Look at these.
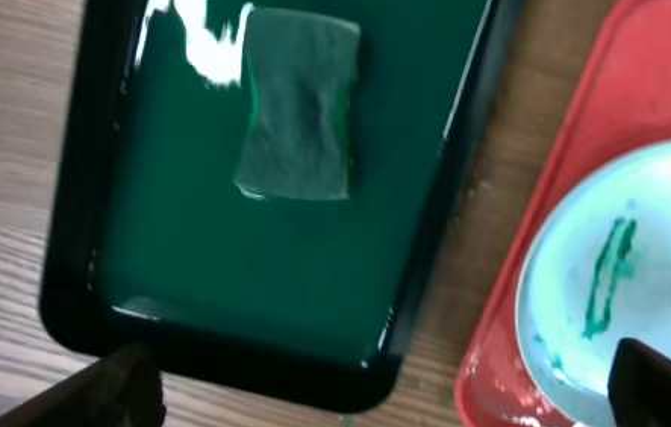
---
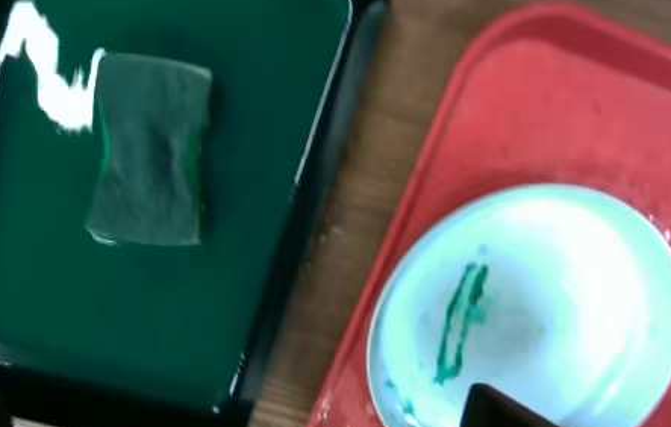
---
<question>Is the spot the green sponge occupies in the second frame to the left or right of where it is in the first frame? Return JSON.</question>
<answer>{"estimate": "left"}</answer>
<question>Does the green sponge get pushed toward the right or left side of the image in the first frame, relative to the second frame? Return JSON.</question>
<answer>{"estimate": "right"}</answer>
